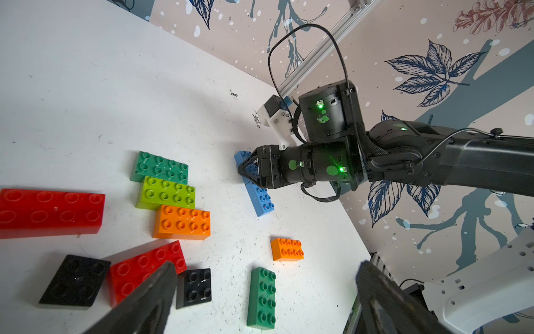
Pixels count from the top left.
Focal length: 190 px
Q: To shove the orange brick at x=180, y=223 toward the middle of the image, which side of it do you press on, left or right?
Options: left | right
A: left
Q: To move the view from the orange brick at x=180, y=223 over to the dark green brick at x=262, y=304, should the camera pan right or left?
Options: right | left
A: right
